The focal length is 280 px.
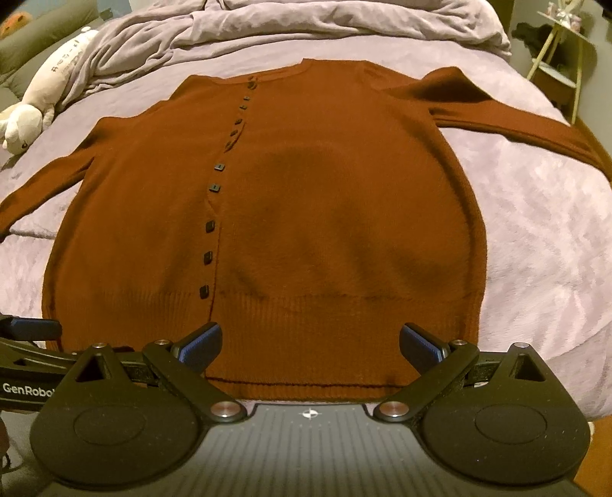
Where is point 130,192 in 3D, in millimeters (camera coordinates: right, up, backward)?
(-210, 77, -281)

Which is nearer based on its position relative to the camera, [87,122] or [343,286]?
[343,286]

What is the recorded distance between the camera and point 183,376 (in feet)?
0.22

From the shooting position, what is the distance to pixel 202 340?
0.330ft

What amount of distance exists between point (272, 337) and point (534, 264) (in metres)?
0.24

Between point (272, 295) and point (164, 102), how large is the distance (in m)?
0.45

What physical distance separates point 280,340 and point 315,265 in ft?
0.21

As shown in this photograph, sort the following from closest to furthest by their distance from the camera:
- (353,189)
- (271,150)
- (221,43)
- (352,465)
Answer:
(352,465), (353,189), (271,150), (221,43)

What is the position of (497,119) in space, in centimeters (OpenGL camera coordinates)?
(26.7, 19.9, -30.9)

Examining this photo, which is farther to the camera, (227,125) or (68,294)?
(227,125)

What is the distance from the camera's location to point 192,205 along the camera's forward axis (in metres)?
0.26

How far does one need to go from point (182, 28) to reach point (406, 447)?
3.222ft

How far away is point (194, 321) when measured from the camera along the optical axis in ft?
0.70

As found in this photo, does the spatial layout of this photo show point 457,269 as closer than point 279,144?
Yes

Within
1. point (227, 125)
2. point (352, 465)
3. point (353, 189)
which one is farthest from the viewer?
point (227, 125)

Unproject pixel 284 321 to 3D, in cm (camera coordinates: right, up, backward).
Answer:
(-2.0, -4.7, -20.9)

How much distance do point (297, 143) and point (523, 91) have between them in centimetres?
51.2

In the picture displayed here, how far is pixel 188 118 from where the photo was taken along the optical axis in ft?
1.19

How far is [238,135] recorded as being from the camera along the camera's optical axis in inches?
12.39

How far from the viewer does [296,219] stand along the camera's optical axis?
0.24 metres

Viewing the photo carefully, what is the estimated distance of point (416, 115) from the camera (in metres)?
0.30

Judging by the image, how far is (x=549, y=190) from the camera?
0.24 meters

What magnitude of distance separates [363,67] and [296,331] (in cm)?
43.5
